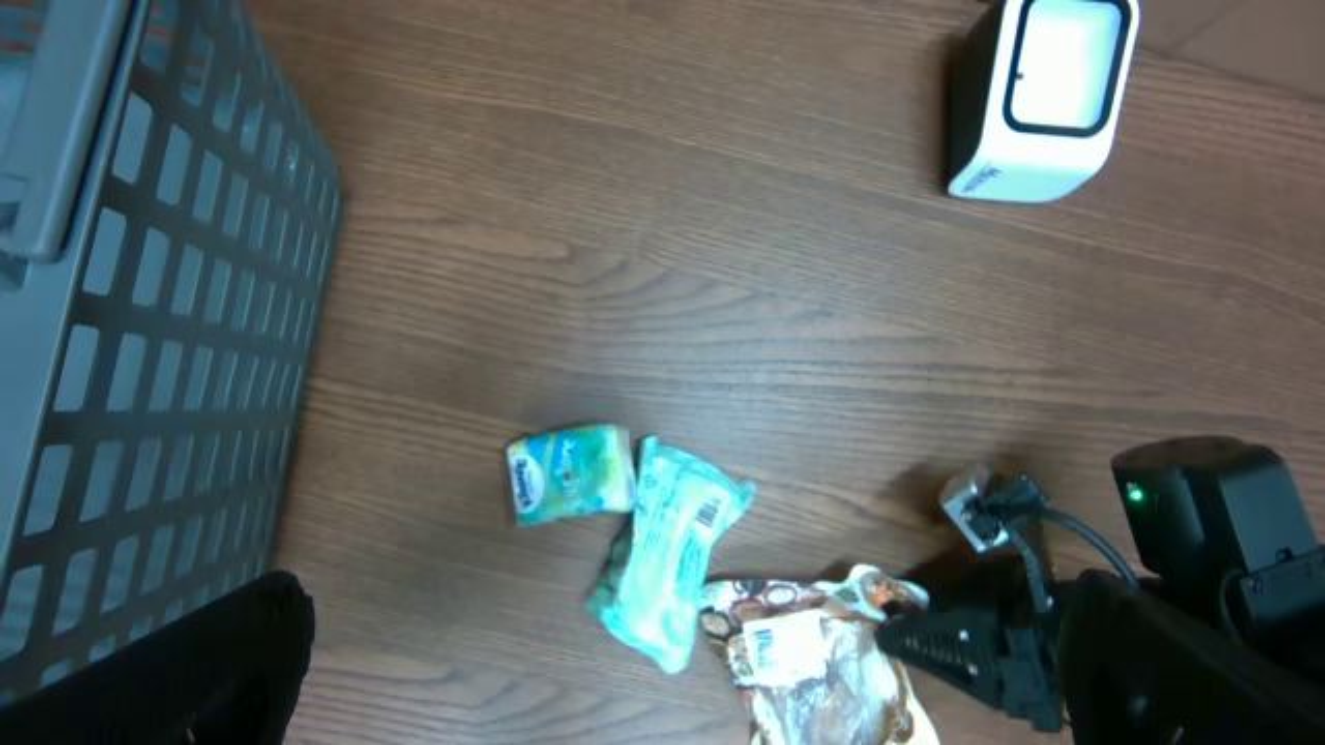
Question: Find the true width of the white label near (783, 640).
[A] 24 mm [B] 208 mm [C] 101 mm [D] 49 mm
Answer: D

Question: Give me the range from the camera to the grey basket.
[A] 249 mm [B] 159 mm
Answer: A

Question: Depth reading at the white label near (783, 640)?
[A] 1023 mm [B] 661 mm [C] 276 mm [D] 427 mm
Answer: D

